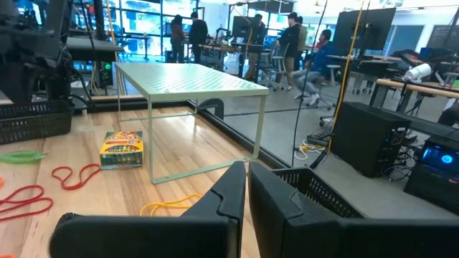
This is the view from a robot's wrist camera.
| the box seen at (122, 150) grasp width (millimetres) | 73 |
| the green coil depth estimate (millimetres) | 414 |
| the box seen at (122, 150) depth value (millimetres) | 430 |
